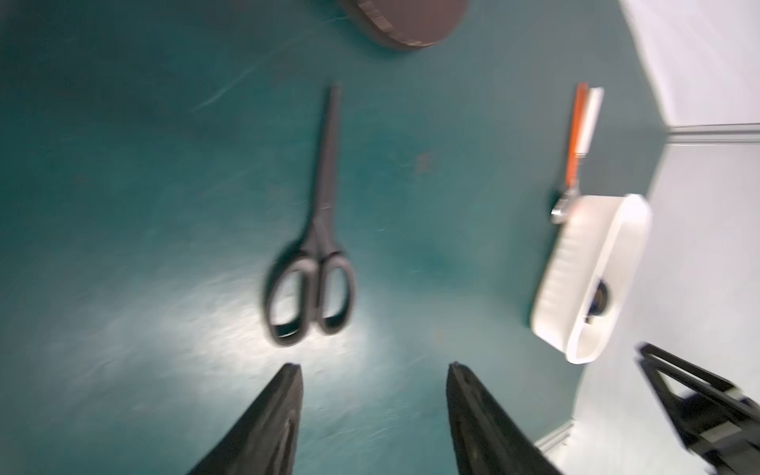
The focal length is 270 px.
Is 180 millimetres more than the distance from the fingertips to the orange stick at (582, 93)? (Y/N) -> N
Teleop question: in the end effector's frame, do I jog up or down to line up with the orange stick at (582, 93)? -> up
